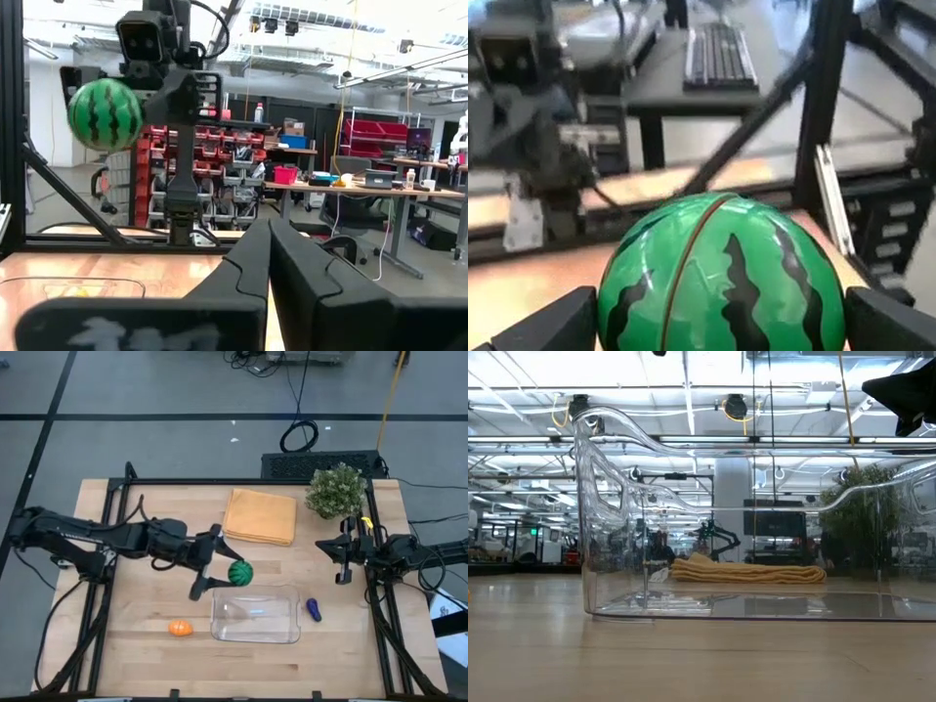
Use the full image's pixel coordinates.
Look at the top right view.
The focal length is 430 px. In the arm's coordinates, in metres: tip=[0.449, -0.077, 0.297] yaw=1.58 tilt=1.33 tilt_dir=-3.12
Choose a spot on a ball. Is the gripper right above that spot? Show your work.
Ball: pixel (722, 318)
Where the gripper would land: (727, 310)
Offset right in the picture ≈ -0.002 m
Offset up in the picture ≈ -0.019 m
Picture right, in the arm's axes = (cos(yaw), sin(yaw)) = (cos(1.58), sin(1.58)) = (-0.009, 1.000)
Picture up, in the arm's axes = (-sin(yaw), cos(yaw)) = (-1.000, -0.009)
Move = offset right × picture right + offset up × picture up = -0.002 × (-0.009, 1.000) + (-0.019) × (-1.000, -0.009) = (0.019, -0.002) m
Goal = tip + move = (0.449, -0.077) + (0.019, -0.002) = (0.468, -0.079) m
Distance to move = √(0.019² + (-0.002)²) = 0.019 m
Lined up (within 0.02 m)? 0.019 < 0.02, so yes
